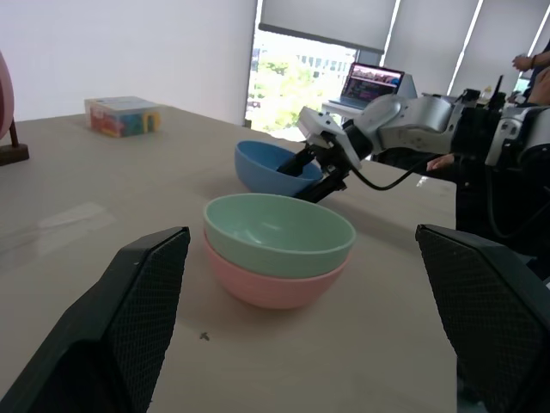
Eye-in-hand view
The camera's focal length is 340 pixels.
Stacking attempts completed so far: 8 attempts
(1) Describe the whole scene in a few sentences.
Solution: A light-colored table holds a green bowl stacked in a pink one, with a blue bowl behind them being gripped by a robot arm. A colorful box sits farther back on the table, and an open laptop stands near a bright window. Dark gripper fingers frame the view on both sides, and part of a person is visible at the right edge.
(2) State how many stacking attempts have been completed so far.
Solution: 8 stacking attempts have been completed so far.
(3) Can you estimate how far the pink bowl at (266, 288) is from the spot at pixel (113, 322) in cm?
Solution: roughly 20.8cm
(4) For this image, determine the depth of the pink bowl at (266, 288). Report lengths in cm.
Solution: roughly 26.1cm
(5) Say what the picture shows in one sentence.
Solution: The picture shows a robot arm gripping a blue bowl on a table, with a green bowl nested in a pink bowl in front of it.
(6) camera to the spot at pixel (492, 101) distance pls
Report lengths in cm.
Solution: roughly 38.1cm
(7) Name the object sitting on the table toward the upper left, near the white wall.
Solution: It is a small box with a pale lid and colorful sides.
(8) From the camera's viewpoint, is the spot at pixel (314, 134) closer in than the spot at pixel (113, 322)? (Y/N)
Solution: N
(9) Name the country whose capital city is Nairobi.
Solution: Nairobi is the capital of Kenya.
